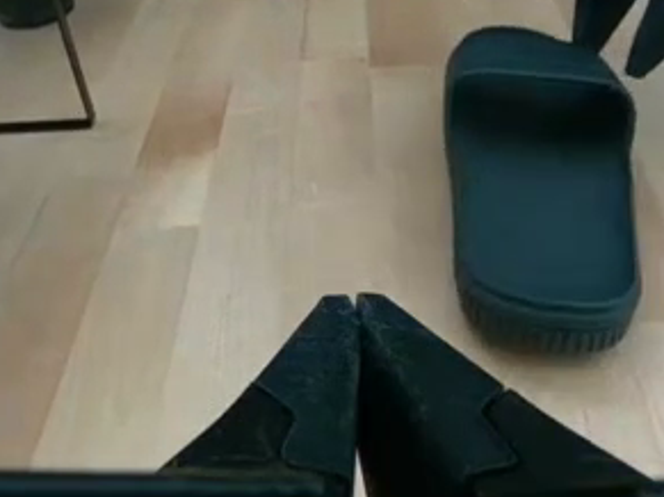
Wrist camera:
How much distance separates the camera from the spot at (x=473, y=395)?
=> It's roughly 7.3 centimeters from the lens.
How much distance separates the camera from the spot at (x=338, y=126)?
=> It's roughly 45.6 centimeters from the lens.
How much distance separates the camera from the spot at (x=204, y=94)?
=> It's roughly 49.6 centimeters from the lens.
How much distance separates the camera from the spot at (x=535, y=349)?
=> It's roughly 32.0 centimeters from the lens.
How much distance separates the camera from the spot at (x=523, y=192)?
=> It's roughly 35.4 centimeters from the lens.
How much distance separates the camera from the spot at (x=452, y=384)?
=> It's roughly 7.6 centimeters from the lens.
